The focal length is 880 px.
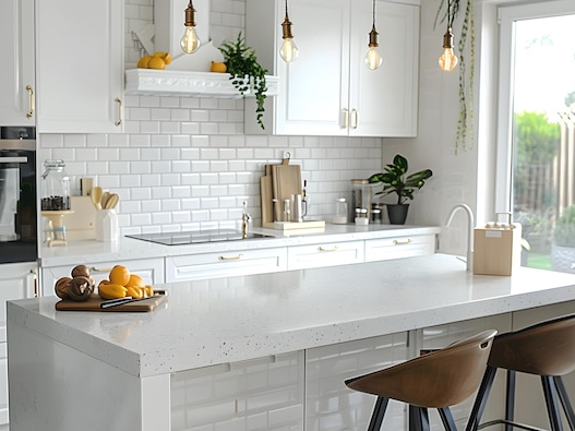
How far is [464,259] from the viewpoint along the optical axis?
175 inches

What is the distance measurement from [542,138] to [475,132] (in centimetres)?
47

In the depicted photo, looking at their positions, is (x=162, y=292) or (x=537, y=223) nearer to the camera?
(x=162, y=292)

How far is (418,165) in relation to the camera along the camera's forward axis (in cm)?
660

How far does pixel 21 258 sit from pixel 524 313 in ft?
8.29

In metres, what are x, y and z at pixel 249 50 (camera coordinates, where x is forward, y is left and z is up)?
(5.85, 0.25, 1.10)

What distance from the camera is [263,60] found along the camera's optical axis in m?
5.81

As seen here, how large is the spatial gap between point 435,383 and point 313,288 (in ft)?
2.83

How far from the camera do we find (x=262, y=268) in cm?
548

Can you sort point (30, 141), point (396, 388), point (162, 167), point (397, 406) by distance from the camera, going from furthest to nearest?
1. point (162, 167)
2. point (30, 141)
3. point (397, 406)
4. point (396, 388)

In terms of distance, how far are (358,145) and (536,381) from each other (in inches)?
116

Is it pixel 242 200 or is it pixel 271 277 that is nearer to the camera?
pixel 271 277

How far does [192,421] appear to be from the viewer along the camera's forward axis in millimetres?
2981

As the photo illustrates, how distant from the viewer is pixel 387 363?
11.6 ft

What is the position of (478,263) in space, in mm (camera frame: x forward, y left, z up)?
(4058, -882, -222)

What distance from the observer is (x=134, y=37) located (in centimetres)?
544

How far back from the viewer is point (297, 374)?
3.26 m

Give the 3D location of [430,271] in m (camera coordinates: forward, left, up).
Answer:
(4.13, -0.67, -0.26)

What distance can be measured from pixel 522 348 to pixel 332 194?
3.33m

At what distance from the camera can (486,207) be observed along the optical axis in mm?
6286

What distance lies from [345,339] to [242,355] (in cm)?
43

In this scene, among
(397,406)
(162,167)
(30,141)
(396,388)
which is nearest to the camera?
(396,388)

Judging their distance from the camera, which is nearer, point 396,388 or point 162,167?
point 396,388
